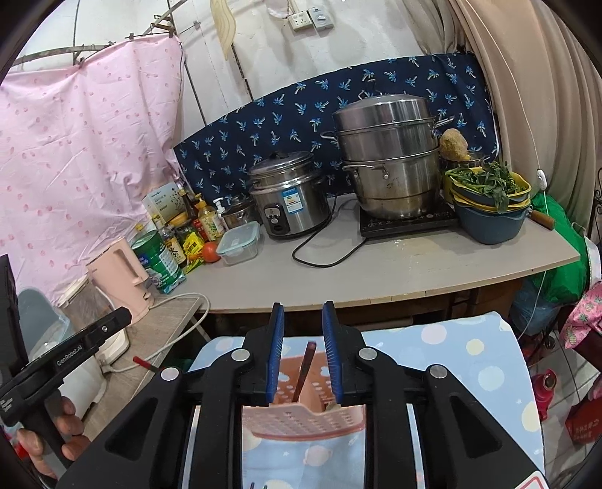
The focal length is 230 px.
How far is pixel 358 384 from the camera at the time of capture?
67 millimetres

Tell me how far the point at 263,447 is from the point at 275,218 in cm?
61.9

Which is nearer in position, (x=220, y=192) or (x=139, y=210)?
(x=139, y=210)

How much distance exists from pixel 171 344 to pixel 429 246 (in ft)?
2.181

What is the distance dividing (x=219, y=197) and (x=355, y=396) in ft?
3.858

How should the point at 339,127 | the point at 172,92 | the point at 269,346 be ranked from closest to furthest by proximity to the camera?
the point at 269,346 → the point at 339,127 → the point at 172,92

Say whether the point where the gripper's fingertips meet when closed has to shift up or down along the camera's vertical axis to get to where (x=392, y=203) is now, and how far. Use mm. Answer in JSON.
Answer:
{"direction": "up", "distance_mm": 162}

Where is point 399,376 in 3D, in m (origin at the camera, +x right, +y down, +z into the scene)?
(0.032, 0.041, 0.064)

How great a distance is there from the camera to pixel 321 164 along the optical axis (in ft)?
3.001

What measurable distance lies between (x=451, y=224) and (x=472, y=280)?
204mm

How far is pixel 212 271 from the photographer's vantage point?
2.513ft

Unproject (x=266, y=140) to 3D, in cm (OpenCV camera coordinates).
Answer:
(-15.0, -46.5, 88.3)

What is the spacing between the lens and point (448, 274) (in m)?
0.421

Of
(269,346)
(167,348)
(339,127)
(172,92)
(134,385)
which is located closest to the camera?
(269,346)

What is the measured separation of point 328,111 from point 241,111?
36.1 cm

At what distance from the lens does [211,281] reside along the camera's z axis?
2.301 feet

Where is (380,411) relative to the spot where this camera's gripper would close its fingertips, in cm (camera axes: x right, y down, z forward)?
(2.1, 0.8, -7.8)

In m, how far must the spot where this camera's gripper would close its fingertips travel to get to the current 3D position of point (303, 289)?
0.410

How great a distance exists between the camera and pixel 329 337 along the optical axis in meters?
0.092

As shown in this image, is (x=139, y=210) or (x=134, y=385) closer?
(x=134, y=385)

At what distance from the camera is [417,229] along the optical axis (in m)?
0.564

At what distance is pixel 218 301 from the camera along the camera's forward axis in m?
0.595

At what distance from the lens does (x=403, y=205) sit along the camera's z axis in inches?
21.60

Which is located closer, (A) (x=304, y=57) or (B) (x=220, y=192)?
(A) (x=304, y=57)

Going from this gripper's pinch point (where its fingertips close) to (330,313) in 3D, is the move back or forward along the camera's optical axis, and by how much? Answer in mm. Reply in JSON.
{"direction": "back", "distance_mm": 22}

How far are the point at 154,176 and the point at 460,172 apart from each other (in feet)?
3.848

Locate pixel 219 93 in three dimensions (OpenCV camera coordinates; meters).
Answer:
(-0.402, -0.769, 0.880)
